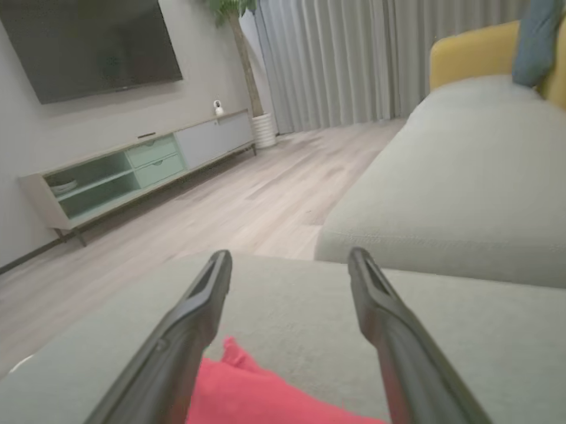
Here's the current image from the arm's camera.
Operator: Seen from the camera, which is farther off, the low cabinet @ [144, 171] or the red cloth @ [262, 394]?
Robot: low cabinet
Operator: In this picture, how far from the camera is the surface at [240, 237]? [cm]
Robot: 142.1
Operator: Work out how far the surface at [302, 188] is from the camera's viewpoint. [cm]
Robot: 186.1
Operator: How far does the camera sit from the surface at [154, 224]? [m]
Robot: 1.899
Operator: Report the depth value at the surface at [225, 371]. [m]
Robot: 0.195
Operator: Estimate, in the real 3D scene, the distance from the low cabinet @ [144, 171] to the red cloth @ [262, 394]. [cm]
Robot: 226.2
